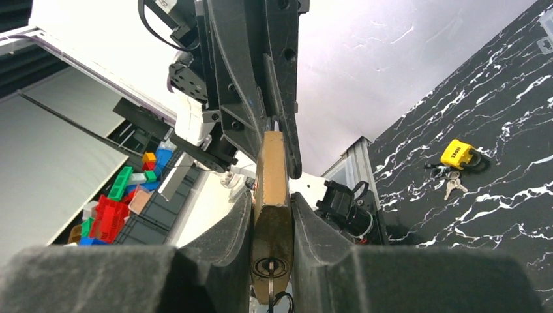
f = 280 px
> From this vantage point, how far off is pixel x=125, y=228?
87.8 in.
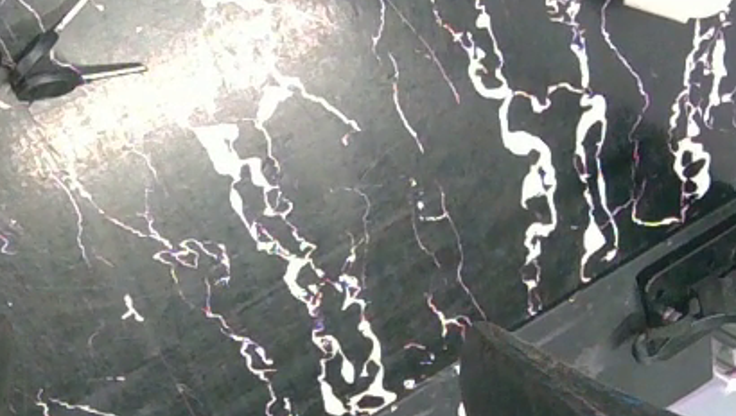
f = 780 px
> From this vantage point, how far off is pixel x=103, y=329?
13.3 in.
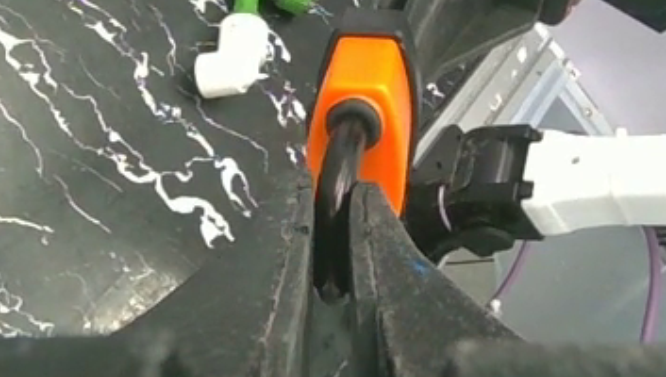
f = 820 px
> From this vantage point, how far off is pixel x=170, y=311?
3.4 in.
